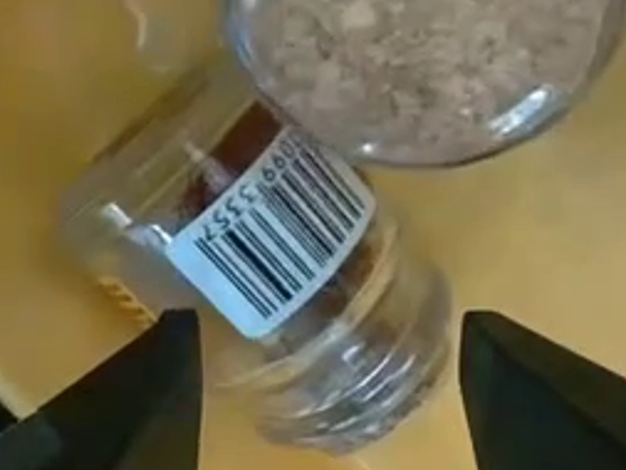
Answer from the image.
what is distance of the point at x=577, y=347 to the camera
0.159 metres
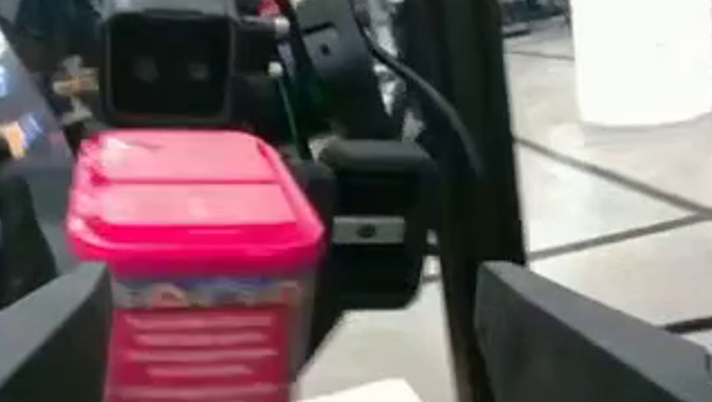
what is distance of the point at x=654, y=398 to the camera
0.075 metres
